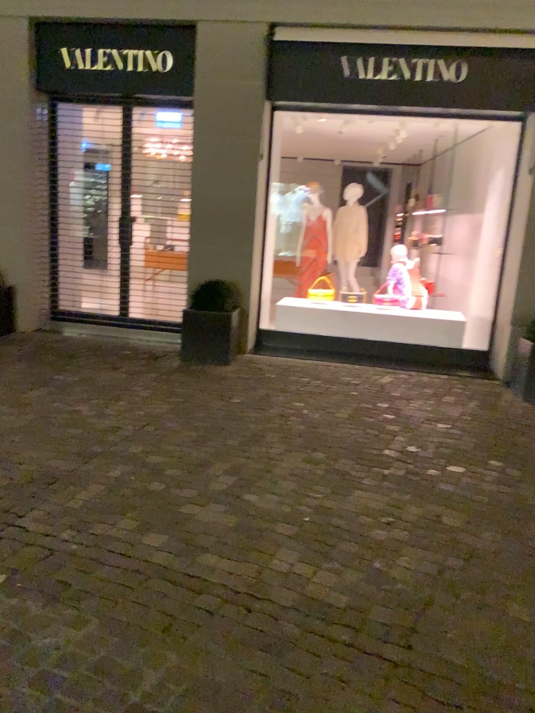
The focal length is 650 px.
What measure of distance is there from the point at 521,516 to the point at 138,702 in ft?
7.12

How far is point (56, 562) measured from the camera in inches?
102

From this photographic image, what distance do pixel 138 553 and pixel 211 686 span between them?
871 mm

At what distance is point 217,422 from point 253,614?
2.10 m

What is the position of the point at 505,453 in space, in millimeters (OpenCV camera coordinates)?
(1520, 619, 4130)

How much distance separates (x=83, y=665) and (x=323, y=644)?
0.79 metres

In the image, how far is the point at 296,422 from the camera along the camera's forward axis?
4472mm

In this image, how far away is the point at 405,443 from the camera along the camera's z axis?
13.8 ft

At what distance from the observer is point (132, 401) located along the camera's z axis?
15.4ft

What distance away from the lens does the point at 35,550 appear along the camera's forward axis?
268 cm

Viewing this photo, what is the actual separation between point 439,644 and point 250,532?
3.26ft

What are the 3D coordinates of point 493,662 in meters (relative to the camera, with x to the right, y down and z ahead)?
(0.76, 1.03, 2.18)

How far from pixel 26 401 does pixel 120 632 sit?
8.97 ft

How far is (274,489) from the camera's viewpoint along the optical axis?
134 inches

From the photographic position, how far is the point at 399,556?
2.83 metres

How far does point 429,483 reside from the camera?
142 inches

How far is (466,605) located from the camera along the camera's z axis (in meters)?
2.50

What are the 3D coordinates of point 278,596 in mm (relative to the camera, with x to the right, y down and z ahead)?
(40, 921, 2484)
